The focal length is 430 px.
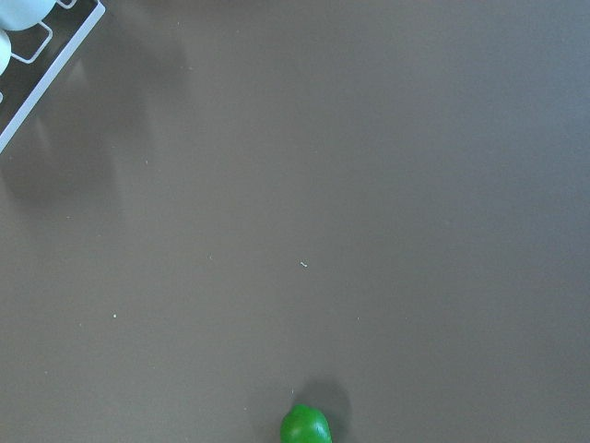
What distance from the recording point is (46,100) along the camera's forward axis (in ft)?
1.53

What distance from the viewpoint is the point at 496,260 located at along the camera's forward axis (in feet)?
1.47

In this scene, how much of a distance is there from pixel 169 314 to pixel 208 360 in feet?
0.21

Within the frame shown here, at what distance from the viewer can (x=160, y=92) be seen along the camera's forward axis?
464 millimetres

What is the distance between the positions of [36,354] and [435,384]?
0.42 m

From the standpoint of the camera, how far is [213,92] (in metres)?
0.46

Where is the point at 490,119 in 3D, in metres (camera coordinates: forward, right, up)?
(0.454, 0.207, 0.111)

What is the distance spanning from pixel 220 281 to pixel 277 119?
182mm

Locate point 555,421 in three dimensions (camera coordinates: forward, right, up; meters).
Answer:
(0.437, 0.266, -0.202)

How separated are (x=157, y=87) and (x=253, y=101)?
0.11 m

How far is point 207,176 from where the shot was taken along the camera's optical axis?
459 mm

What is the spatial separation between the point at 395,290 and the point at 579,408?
222 mm

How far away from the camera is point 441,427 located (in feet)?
1.44

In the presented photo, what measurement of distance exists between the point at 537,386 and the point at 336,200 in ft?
0.92

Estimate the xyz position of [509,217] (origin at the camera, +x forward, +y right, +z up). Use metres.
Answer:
(0.448, 0.223, 0.007)

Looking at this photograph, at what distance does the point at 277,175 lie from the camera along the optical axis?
1.499ft

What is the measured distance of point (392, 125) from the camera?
0.46 metres

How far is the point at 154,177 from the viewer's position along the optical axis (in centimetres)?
46.0
